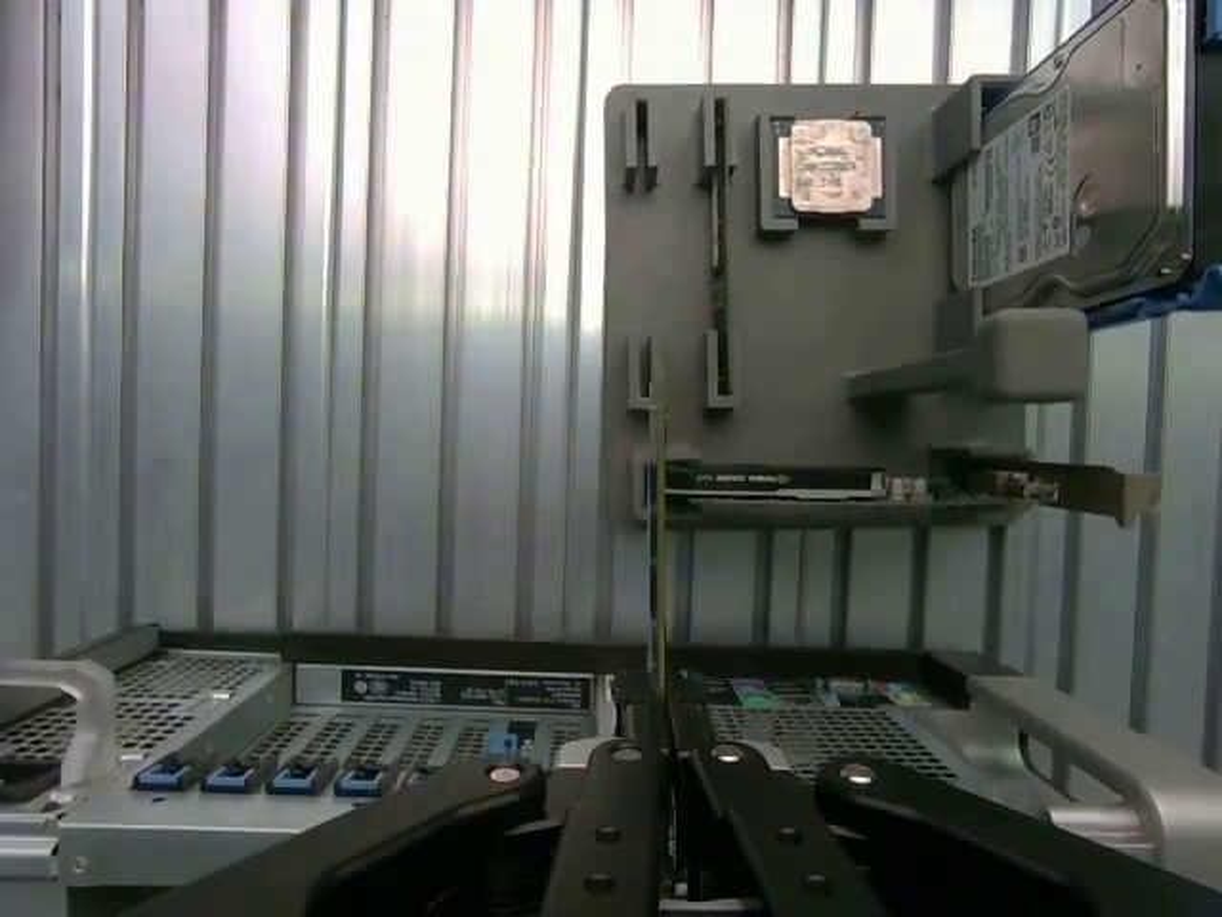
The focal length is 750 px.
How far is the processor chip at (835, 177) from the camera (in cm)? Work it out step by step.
Actual size ≈ 4.3 cm
Opposite edges: (835, 121), (835, 213)
Size in the image = 213 - 121 = 92 px
Depth = focal length × actual size / size in the image = 750 × 4.3 / 92 = 35.1 cm
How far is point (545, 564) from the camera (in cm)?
37.3
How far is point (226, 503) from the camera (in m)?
0.368
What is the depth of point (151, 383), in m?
0.367
